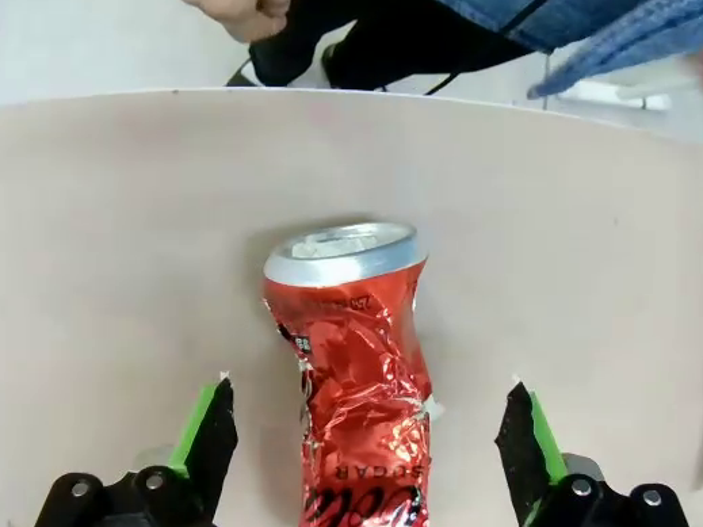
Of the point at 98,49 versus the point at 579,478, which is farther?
the point at 98,49

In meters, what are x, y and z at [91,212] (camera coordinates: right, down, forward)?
(-0.089, -0.018, 0.153)

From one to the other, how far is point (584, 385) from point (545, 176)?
101mm

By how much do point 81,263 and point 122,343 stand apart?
1.25 inches

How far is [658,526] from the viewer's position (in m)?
0.078

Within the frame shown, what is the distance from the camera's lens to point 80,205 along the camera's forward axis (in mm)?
152

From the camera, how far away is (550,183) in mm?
199

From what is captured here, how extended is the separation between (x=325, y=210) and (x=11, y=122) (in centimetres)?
12.1

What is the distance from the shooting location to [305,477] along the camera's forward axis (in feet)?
0.479

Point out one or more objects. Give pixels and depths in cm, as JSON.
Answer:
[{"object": "crushed red can", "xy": [351, 409], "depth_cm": 13.9}]

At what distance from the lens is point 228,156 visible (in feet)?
0.538

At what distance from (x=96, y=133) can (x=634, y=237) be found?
238 mm

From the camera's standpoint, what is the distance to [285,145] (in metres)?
0.169

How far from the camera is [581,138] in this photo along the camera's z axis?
202 millimetres

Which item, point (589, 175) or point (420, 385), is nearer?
point (420, 385)

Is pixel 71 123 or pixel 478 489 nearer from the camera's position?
pixel 71 123

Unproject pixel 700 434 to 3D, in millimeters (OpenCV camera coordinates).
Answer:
(230, 108, 250)

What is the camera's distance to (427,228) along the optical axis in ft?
0.607
